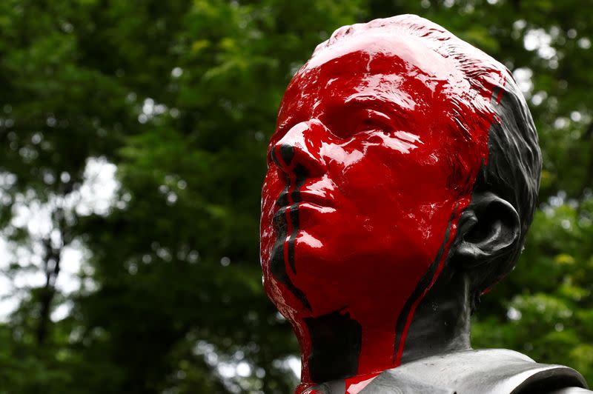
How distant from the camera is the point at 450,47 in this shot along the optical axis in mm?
2594

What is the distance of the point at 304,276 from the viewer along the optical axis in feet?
7.41

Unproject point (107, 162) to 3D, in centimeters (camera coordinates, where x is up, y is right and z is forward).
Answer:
(42, -233, 1080)

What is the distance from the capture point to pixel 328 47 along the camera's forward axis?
8.70 feet

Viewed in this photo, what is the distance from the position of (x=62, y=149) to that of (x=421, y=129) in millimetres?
8633

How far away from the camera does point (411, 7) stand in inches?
361

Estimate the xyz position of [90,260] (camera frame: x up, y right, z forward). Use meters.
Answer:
(-0.75, -2.44, 10.42)

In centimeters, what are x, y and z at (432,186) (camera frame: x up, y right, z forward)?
(3, 36, 231)

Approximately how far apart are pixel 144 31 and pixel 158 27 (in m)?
0.18

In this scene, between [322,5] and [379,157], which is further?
[322,5]

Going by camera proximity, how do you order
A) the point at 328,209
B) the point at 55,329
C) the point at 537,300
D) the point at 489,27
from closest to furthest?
the point at 328,209 → the point at 537,300 → the point at 489,27 → the point at 55,329

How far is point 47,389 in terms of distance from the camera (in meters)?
8.74

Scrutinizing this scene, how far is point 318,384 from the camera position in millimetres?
2354

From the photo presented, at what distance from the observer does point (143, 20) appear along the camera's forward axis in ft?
32.1

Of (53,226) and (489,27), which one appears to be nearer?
(489,27)

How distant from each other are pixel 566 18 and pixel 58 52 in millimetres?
5743

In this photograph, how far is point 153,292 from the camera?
337 inches

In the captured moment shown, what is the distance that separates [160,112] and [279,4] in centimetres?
249

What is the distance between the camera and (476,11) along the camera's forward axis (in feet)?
30.6

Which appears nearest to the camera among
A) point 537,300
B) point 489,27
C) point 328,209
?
point 328,209

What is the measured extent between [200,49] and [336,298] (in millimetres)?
5958

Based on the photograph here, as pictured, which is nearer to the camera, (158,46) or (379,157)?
(379,157)

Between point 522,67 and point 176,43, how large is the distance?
4.03 metres
